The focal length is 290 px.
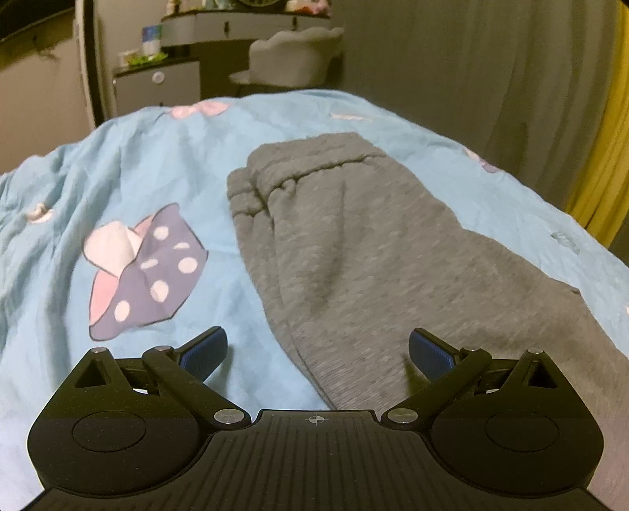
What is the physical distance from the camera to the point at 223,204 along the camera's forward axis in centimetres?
26.5

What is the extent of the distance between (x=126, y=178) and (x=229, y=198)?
149 mm

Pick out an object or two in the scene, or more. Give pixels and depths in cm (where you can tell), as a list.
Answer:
- dresser [244,23]: 98.0 cm
- light blue sheet [130,157]: 30.0 cm
- grey chair [295,54]: 102.2 cm
- yellow strip [606,149]
- small cabinet [157,82]: 93.5 cm

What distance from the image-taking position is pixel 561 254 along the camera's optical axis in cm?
28.3

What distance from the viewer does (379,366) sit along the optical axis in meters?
0.156

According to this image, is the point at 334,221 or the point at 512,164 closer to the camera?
the point at 334,221

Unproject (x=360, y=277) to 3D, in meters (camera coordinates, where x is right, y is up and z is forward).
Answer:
(0.032, -0.012, 0.201)

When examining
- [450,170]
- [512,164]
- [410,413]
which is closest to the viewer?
[410,413]

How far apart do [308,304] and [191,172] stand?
0.714ft

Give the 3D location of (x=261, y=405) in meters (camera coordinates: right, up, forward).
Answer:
(-0.029, -0.080, 0.145)

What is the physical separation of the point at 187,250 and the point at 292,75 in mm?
1203

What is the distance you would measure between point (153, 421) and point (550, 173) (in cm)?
121.9

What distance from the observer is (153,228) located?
23.4cm

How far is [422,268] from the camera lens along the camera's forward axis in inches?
8.36

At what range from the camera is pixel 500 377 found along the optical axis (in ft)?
0.260

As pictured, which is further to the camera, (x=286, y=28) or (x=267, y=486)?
(x=286, y=28)

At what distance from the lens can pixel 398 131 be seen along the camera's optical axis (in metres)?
0.422

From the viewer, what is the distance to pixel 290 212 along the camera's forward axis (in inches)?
8.15
